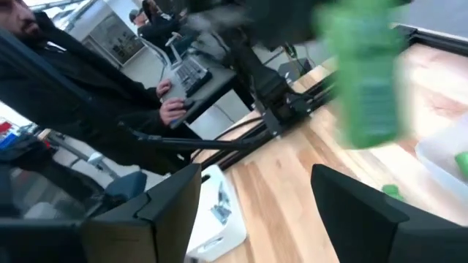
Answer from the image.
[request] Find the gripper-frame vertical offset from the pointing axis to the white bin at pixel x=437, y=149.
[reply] It's 11.3 cm down.
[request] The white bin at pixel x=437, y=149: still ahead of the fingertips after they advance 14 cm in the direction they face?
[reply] Yes.
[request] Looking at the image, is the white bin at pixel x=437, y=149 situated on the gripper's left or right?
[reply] I'm going with right.
